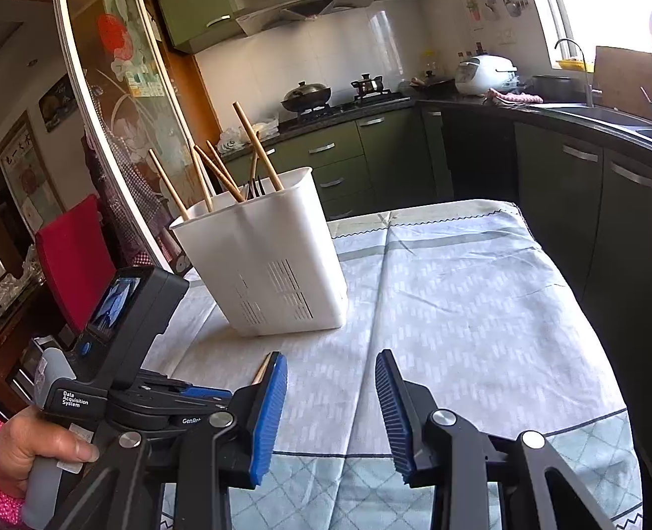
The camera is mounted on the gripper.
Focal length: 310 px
Locate the red chair and estimate the distance from the camera (centimeters).

<73, 257>, 82.8 cm

In this picture, how far from the camera is the dark counter at <541, 114>? Use centimeters.

Roughly 64.6 cm

